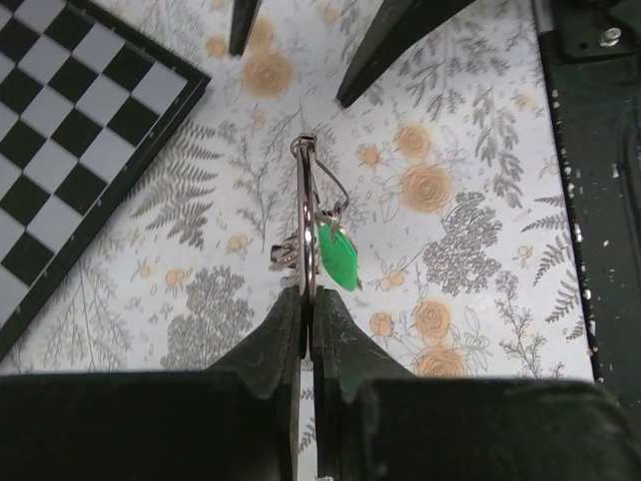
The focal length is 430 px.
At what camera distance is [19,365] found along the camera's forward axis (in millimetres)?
356

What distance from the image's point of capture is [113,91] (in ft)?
1.21

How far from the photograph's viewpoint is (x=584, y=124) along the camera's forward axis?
351mm

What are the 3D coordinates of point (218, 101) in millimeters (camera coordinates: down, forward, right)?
(-123, 382, -90)

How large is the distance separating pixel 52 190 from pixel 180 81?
0.463 feet

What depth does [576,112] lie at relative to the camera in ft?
1.16

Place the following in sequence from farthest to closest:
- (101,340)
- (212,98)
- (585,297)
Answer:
1. (212,98)
2. (101,340)
3. (585,297)

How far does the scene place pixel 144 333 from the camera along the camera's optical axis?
35.2 cm

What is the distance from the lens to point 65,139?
365mm

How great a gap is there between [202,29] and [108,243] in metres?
0.21

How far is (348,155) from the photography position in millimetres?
364

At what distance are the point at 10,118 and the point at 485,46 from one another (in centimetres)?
41.7

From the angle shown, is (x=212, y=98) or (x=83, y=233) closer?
(x=83, y=233)

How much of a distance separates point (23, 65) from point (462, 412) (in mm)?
475

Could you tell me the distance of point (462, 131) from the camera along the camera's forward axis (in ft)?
1.18

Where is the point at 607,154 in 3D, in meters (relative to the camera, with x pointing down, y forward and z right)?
(-0.069, 0.345, 0.232)

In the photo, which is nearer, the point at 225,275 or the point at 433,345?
the point at 433,345
